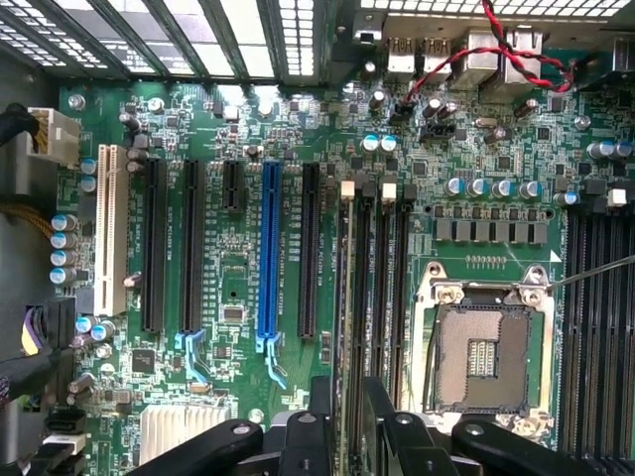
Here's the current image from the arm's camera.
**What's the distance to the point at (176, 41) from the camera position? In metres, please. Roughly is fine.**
0.16 metres.

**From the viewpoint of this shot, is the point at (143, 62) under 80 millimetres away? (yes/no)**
No.

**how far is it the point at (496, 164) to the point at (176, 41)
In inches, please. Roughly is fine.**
7 inches.

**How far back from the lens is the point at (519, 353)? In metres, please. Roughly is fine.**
0.21 metres.

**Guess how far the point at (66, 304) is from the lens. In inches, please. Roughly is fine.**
8 inches.

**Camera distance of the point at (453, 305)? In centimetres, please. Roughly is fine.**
21 centimetres.

